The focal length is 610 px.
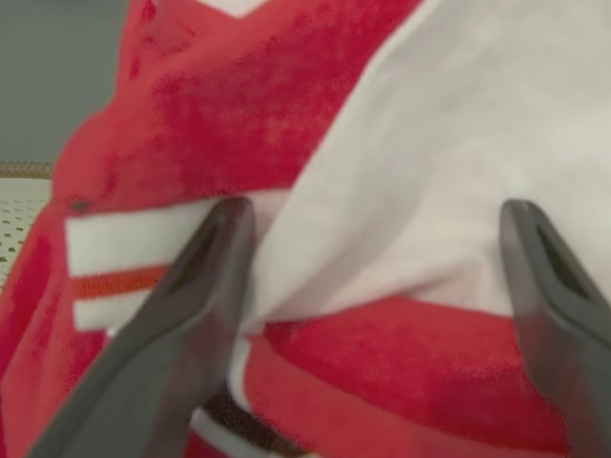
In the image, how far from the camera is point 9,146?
69.7cm

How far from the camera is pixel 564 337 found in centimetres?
8.0

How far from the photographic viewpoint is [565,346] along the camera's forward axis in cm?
7.9

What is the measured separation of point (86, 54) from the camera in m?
0.709

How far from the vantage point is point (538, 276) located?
3.45 inches
